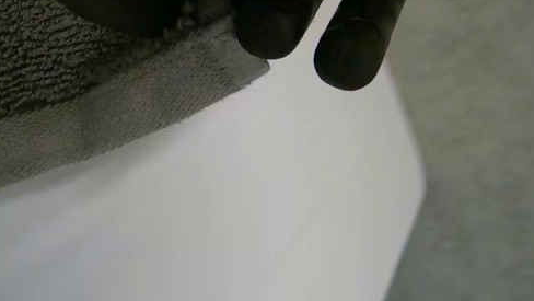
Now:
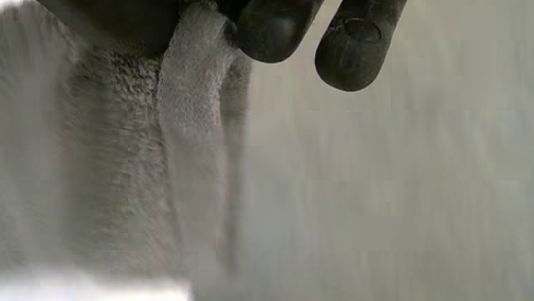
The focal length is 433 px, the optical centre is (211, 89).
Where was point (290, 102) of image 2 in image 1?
[500, 142]
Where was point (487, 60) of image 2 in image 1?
out of view
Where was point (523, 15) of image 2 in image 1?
out of view
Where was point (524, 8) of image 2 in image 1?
out of view
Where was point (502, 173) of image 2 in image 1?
out of view
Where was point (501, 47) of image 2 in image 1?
out of view
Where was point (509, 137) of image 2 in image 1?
out of view
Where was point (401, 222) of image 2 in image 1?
out of view
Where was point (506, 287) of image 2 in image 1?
out of view
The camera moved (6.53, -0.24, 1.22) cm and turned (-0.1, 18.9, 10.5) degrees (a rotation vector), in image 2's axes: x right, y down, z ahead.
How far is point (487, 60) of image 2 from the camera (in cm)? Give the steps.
Same point in image 1: out of view, so can't triangulate
Depth by eye ≈ 54.3 cm
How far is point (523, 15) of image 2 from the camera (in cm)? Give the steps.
Same point in image 1: out of view, so can't triangulate
Depth by eye ≈ 51.4 cm
